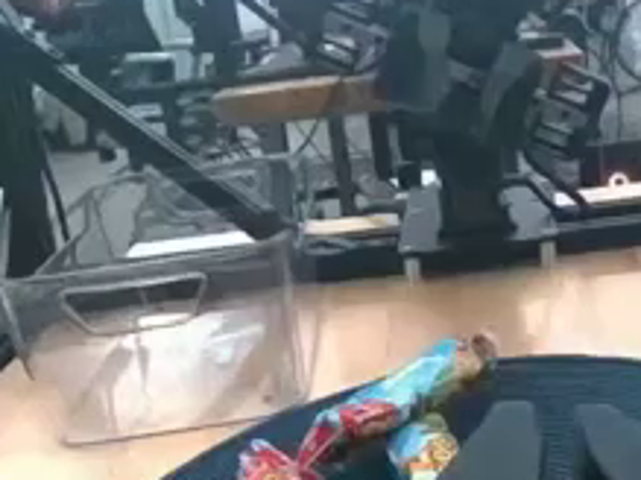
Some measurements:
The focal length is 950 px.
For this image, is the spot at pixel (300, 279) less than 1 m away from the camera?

Yes.

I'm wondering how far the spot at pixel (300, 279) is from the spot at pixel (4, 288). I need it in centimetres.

Approximately 17.7 cm.

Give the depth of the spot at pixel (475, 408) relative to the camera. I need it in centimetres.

Approximately 51.8 cm.

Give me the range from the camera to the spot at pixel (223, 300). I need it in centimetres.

Approximately 53.7 cm.

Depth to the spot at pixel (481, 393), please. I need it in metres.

Approximately 0.532 m.

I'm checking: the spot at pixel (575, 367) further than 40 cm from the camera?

Yes.

